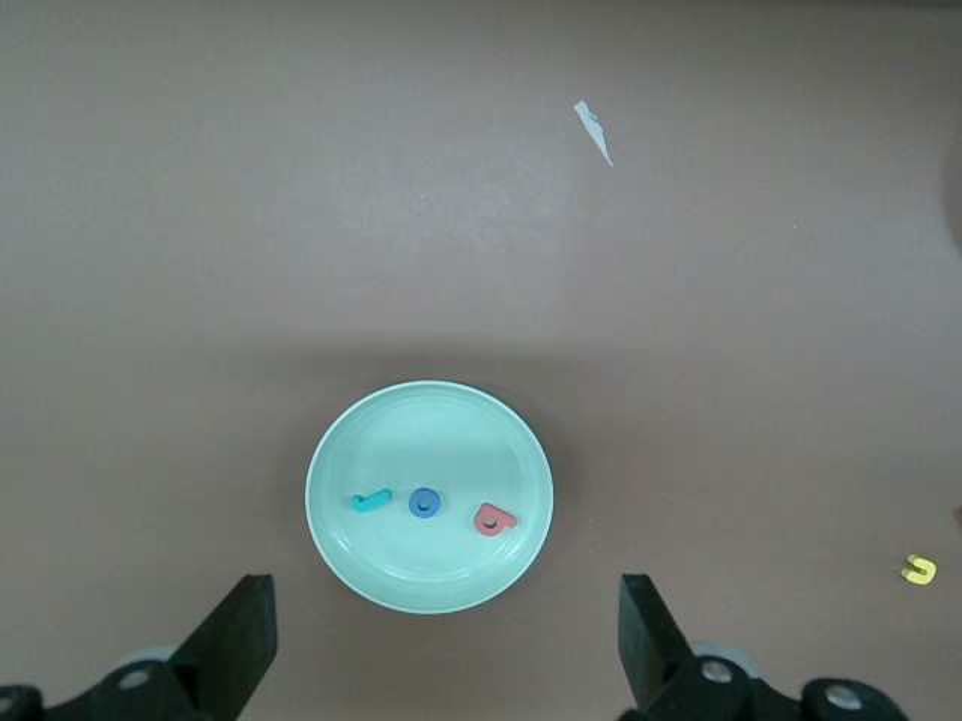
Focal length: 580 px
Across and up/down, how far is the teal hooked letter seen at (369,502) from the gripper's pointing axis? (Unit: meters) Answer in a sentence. Aligning the claw with the teal hooked letter seen at (369,502) in gripper coordinates takes 0.086 m left and 0.076 m down.
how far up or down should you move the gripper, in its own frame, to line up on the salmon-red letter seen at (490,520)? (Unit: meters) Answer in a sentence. In gripper coordinates, the vertical correction needed to align with the salmon-red letter seen at (490,520) is 0.096 m down.
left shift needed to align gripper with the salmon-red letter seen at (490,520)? no
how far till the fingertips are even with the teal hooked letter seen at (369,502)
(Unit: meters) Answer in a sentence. Counting only the direction the gripper points, the teal hooked letter seen at (369,502) is ahead of the jaw tips by 0.308 m.
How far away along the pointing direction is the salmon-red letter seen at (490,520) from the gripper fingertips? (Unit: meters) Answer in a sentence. Along where the gripper points, the separation between its tips and the salmon-red letter seen at (490,520) is 0.321 m.
